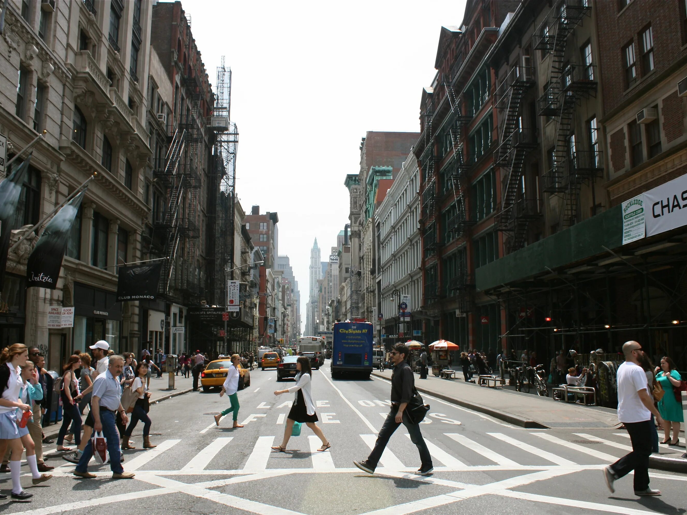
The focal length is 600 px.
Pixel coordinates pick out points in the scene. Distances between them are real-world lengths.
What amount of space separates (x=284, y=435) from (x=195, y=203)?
45.4m

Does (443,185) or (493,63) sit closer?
(493,63)

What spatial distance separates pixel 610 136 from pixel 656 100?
132 inches

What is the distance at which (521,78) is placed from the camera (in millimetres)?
34534

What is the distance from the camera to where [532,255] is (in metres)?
25.6

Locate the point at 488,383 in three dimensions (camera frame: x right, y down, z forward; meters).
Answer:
(7.16, 6.21, 29.68)

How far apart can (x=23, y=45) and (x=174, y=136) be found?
2418cm

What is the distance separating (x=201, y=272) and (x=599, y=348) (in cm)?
4428

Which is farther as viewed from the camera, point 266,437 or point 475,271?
point 475,271

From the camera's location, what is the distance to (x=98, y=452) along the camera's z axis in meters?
9.55

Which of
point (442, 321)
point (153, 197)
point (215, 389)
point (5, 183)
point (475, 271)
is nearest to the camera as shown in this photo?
point (5, 183)

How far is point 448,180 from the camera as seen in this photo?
5246 cm

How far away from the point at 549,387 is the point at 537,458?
14.4 m

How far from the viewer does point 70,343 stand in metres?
27.7

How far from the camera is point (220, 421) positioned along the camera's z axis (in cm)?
1582

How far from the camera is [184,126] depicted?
5004cm

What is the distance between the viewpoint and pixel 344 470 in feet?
31.0

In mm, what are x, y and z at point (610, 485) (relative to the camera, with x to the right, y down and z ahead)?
(3385, 2890, 7590)

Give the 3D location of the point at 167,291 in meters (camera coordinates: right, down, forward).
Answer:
(-12.70, 2.47, 43.90)

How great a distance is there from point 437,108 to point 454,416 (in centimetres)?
4138

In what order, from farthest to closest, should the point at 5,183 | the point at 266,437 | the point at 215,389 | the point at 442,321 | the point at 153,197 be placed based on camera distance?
the point at 442,321 → the point at 153,197 → the point at 215,389 → the point at 5,183 → the point at 266,437

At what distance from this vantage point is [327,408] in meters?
19.6

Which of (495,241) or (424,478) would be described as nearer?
(424,478)
